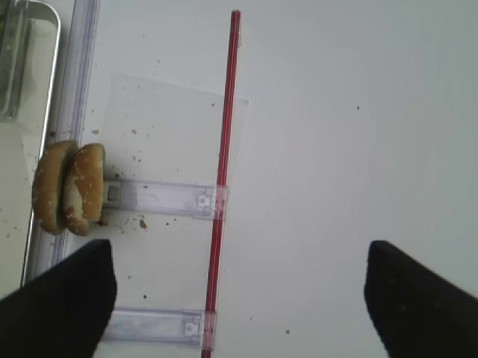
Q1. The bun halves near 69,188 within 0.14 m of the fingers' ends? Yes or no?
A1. no

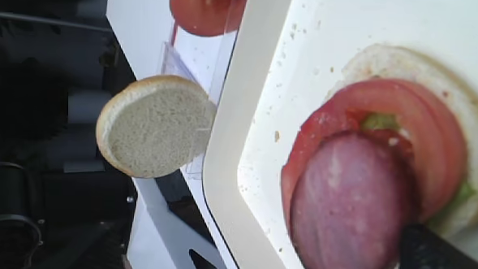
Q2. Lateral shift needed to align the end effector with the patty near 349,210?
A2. right 0.029 m

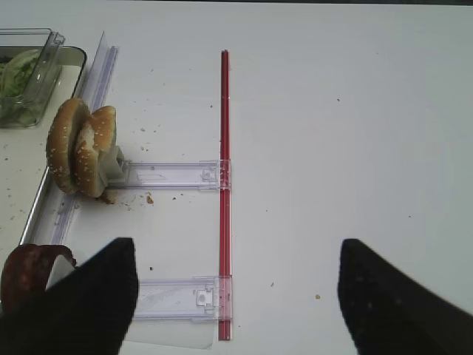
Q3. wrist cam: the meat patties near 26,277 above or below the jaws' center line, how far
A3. down 0.104 m

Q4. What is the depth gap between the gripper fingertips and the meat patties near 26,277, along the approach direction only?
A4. 0.125 m

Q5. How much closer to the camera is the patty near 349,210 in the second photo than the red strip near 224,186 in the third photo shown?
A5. 0.270 m

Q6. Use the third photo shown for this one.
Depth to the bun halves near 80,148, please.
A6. 0.328 m

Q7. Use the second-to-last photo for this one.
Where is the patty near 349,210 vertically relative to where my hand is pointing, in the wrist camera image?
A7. up 0.006 m

